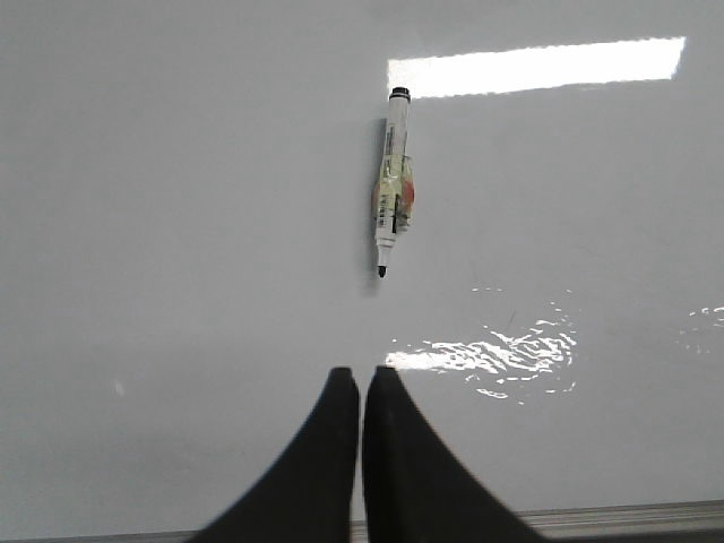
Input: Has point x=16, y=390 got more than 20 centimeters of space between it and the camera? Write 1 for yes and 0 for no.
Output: 1
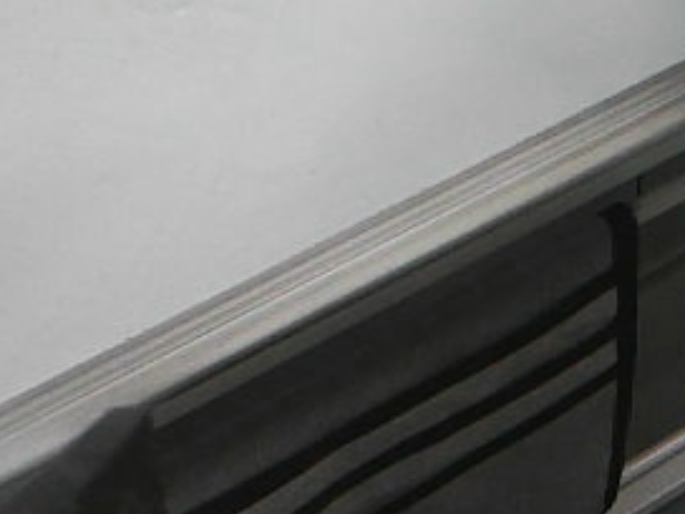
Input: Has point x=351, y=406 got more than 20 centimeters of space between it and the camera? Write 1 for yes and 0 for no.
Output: 1
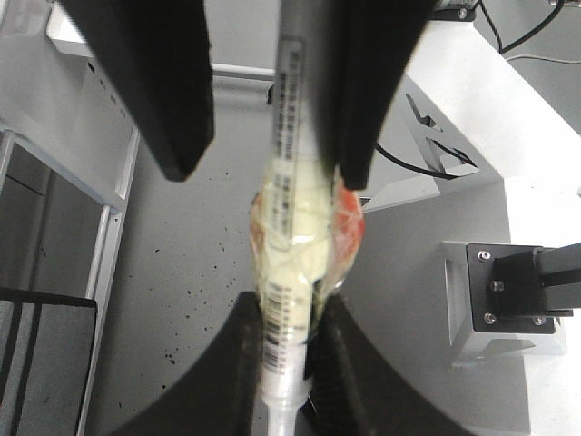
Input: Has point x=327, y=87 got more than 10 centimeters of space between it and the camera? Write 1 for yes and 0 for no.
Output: 0
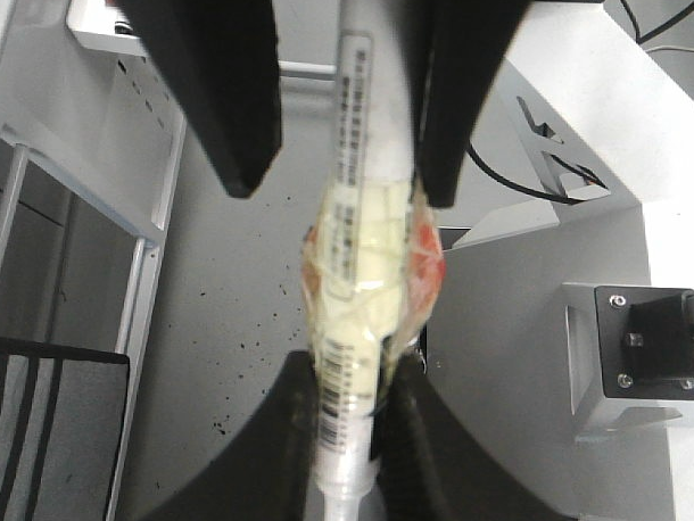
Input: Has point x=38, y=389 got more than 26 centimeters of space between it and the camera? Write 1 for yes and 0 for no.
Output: 1
